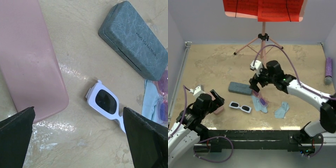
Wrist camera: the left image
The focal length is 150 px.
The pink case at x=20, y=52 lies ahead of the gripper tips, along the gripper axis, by 6.7 cm.
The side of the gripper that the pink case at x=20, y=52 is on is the left.
